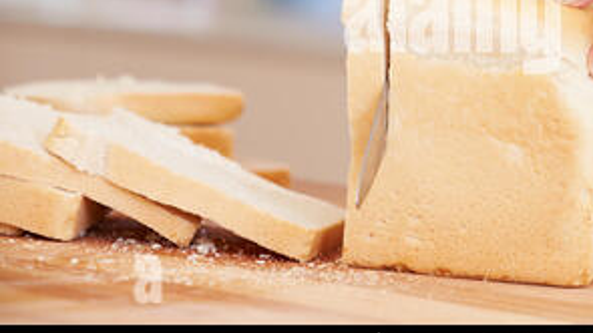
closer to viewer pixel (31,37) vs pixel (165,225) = pixel (165,225)
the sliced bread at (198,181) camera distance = 90.1 cm
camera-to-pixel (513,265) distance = 87.5 cm
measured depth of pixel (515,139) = 87.2 cm
